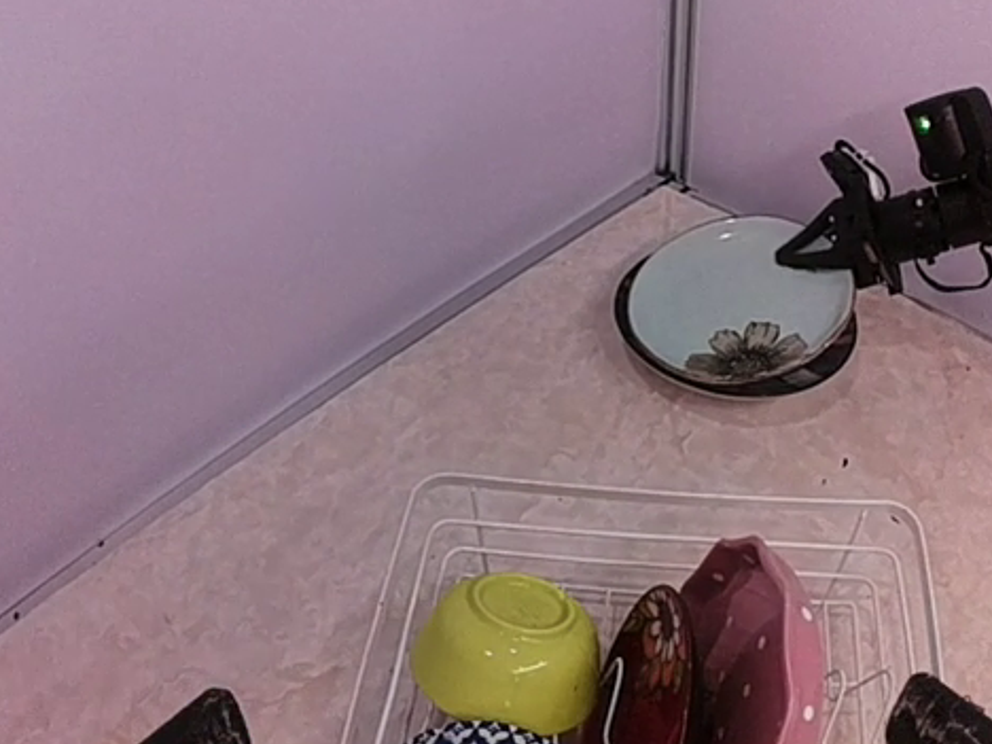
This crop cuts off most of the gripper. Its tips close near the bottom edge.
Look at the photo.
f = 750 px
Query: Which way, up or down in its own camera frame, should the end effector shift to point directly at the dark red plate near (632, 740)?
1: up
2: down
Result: 2
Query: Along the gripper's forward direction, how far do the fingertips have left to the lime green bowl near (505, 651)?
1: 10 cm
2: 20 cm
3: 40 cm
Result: 2
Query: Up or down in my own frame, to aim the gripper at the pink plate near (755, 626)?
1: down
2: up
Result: 1
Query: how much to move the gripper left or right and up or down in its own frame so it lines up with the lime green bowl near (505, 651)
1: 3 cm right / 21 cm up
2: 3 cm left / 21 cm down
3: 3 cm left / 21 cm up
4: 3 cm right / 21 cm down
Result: 2
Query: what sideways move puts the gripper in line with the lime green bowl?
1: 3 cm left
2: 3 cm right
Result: 1
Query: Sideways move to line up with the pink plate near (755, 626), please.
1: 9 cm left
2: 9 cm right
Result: 2
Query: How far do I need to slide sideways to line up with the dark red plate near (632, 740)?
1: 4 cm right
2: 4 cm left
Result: 1
